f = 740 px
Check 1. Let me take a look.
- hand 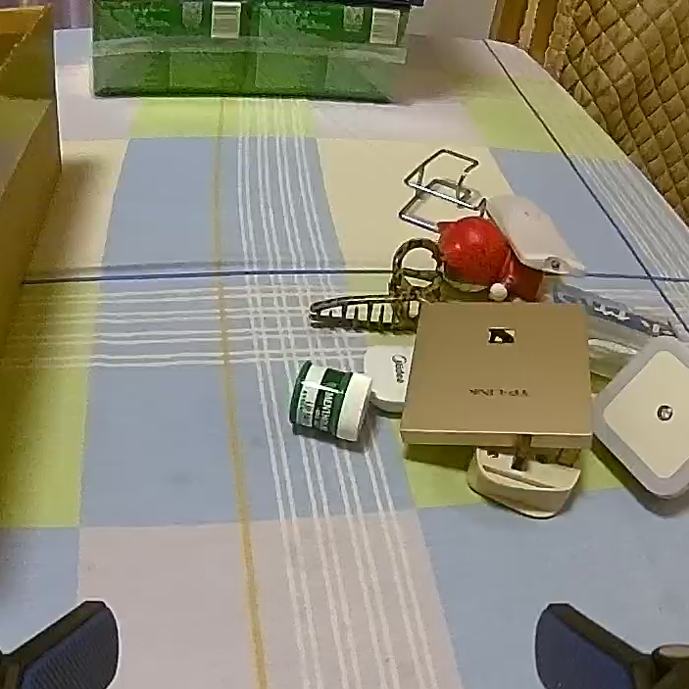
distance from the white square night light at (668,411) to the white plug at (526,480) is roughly 0.084 m
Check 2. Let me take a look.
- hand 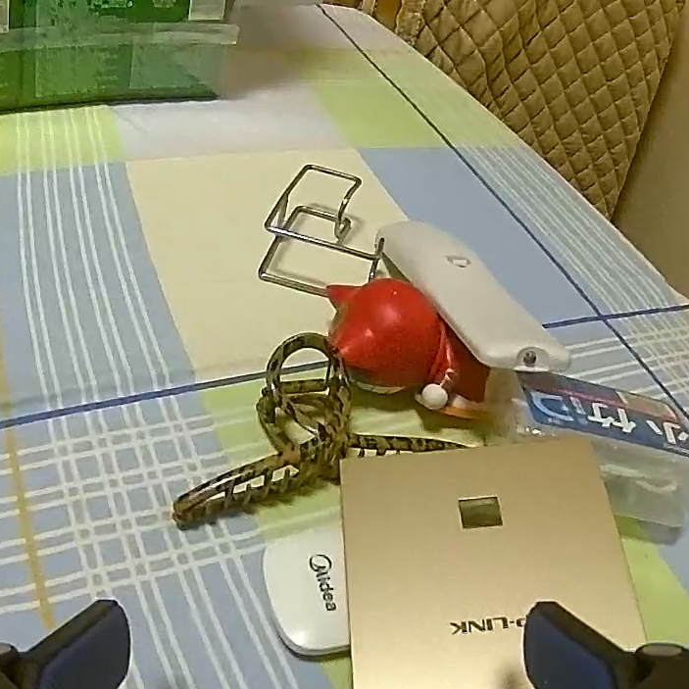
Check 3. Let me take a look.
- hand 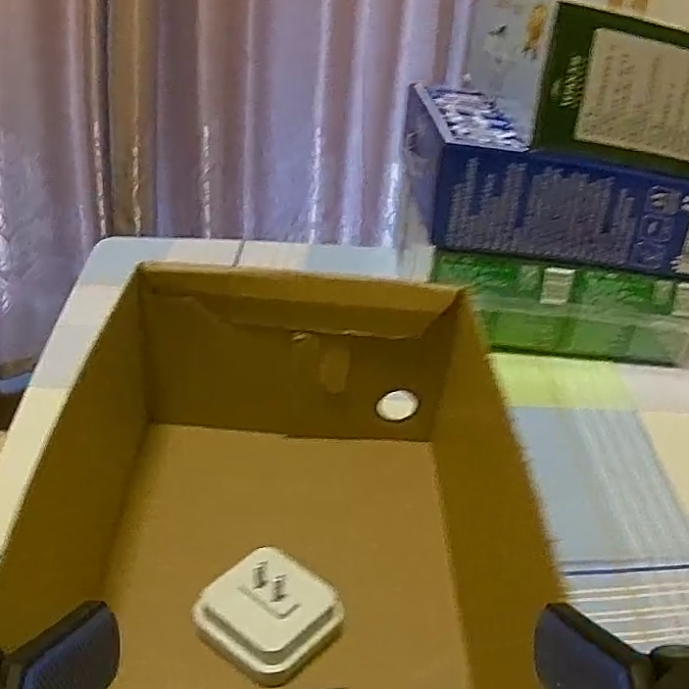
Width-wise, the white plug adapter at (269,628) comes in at 0.065 m.
